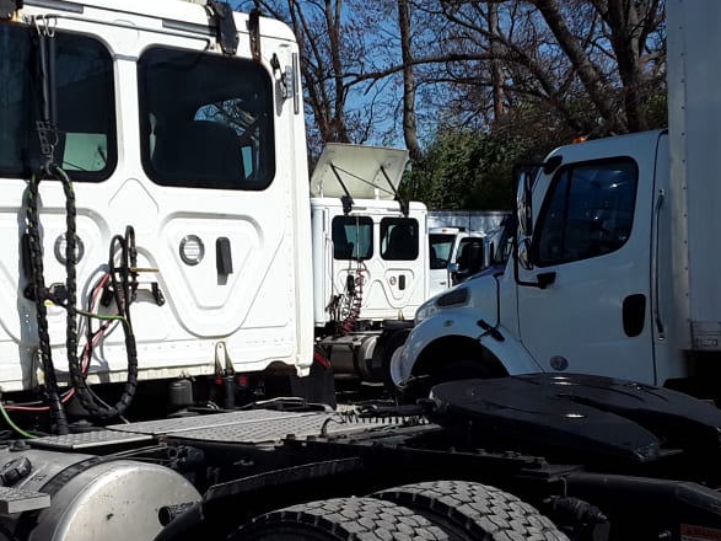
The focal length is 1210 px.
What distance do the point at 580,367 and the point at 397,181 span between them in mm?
10780

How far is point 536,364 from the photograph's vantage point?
860 centimetres

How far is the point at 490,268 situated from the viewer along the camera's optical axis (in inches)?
357

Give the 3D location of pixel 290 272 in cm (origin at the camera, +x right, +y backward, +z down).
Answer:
(-36, -622, 1)

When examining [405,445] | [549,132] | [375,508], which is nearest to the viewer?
[375,508]

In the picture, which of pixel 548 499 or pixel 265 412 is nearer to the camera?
pixel 548 499

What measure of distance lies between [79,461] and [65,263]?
3.63ft

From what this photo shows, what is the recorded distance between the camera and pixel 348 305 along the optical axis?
17.9 meters

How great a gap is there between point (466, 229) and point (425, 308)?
12749 mm

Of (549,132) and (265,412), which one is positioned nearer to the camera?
(265,412)

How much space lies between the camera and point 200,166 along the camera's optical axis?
5.86m

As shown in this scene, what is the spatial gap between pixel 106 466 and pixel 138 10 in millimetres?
2294

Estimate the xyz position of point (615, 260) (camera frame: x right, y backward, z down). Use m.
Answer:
(1.70, -8.07, -0.07)

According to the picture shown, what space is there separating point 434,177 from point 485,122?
2.86 meters

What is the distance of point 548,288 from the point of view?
8493 millimetres

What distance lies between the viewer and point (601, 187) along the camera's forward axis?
820cm

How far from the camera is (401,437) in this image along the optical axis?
156 inches

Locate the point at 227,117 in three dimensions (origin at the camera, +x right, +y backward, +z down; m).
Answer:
(-0.65, -6.00, -0.75)

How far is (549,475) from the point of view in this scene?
3286 millimetres

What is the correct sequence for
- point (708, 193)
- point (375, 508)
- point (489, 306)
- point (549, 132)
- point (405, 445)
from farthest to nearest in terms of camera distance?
point (549, 132), point (489, 306), point (708, 193), point (405, 445), point (375, 508)

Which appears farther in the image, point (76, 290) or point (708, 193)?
point (708, 193)

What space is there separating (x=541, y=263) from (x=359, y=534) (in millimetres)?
5817

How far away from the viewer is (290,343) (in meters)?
6.20
